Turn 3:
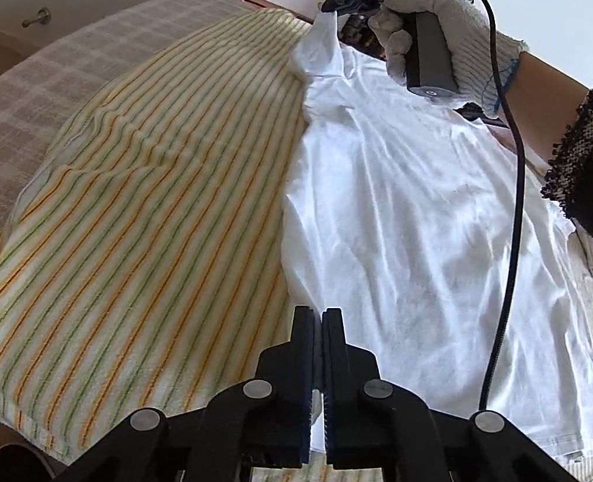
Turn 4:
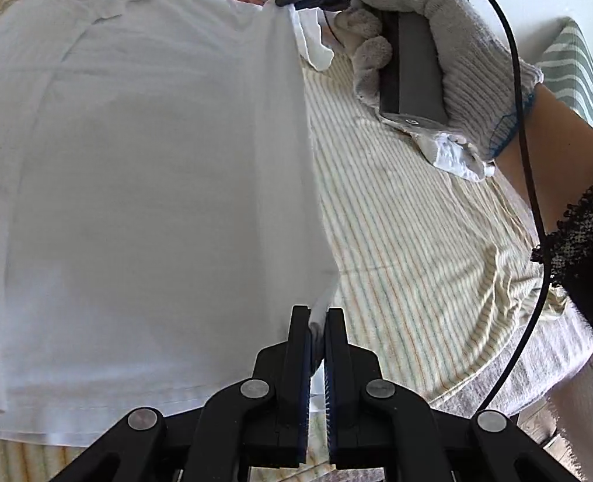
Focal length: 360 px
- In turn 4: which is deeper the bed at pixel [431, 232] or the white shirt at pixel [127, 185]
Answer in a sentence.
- The bed, it's more distant.
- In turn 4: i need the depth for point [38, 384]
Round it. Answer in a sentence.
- It's 0.10 m away.
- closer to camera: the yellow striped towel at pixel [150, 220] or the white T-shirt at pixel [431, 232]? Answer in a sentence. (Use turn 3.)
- That's the yellow striped towel.
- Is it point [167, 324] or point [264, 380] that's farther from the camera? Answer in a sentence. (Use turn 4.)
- It's point [167, 324].
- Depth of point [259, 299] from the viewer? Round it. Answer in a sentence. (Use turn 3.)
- It's 0.18 m away.
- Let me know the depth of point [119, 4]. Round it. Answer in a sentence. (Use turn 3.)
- It's roughly 0.57 m from the lens.
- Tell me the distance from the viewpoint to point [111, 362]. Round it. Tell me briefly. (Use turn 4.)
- Looks like 0.13 m.
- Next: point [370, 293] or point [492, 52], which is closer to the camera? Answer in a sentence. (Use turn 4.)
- The nearer one is point [492, 52].
